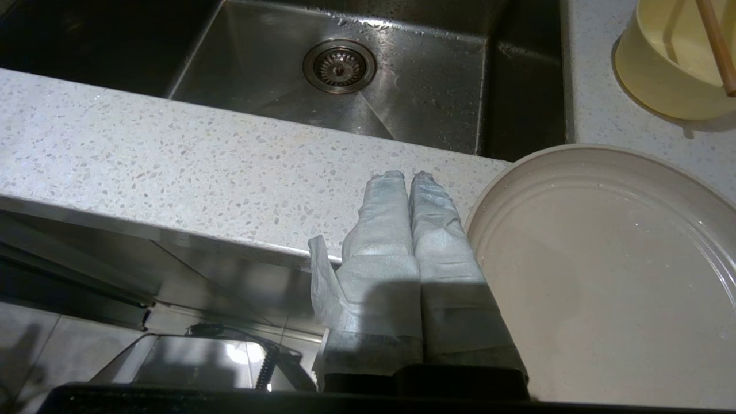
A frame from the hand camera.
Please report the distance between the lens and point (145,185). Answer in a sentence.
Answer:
Looking through the camera, point (145,185) is about 277 mm away.
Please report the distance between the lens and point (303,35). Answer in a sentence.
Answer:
Looking through the camera, point (303,35) is about 622 mm away.
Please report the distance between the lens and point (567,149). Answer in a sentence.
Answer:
Looking through the camera, point (567,149) is about 268 mm away.
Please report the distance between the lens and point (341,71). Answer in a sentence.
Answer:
Looking through the camera, point (341,71) is about 588 mm away.
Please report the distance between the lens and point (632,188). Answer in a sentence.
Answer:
Looking through the camera, point (632,188) is about 272 mm away.
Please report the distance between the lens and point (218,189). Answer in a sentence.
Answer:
Looking through the camera, point (218,189) is about 277 mm away.
